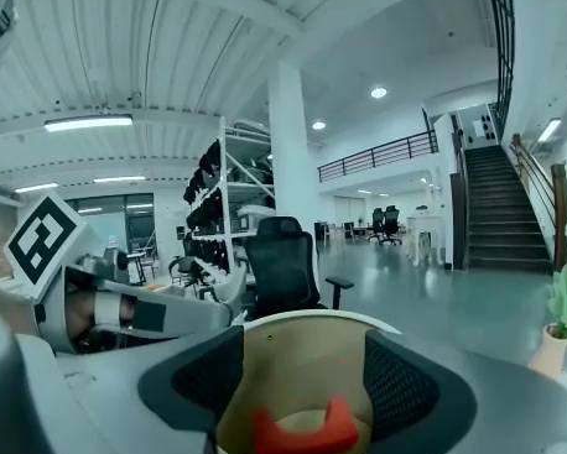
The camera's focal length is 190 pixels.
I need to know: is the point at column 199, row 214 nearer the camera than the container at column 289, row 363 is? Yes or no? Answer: no
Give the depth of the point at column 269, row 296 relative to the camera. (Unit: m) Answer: The depth of the point at column 269, row 296 is 1.274 m.
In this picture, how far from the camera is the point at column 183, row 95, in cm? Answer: The camera sees the point at column 183, row 95 at a depth of 202.7 cm.
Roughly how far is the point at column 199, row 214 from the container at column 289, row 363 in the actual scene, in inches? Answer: The actual distance between the point at column 199, row 214 and the container at column 289, row 363 is close to 81.8 in.
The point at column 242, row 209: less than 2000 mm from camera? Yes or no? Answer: yes
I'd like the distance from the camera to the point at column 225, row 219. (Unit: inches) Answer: From the viewpoint of this photo, the point at column 225, row 219 is 56.7 in away.
